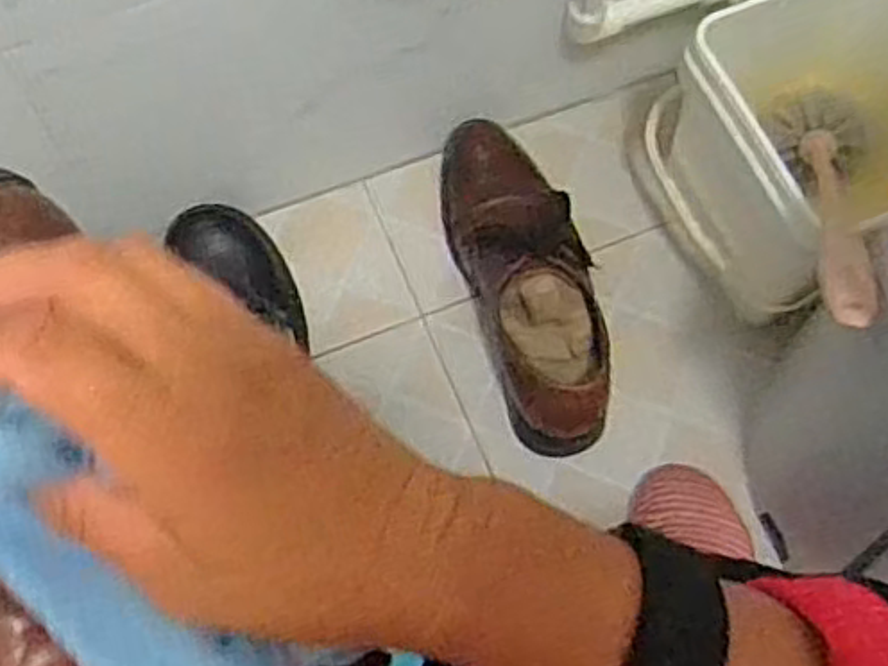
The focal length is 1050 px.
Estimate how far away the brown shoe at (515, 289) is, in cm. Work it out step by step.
Edges: (472, 119), (589, 449)
Real size across the view ≈ 27.0 cm
Size in the image = √((589 - 472)² + (449 - 119)²) = 350 px
Distance = focal length · real size / size in the image = 1050 · 27.0 / 350 = 81.0 cm
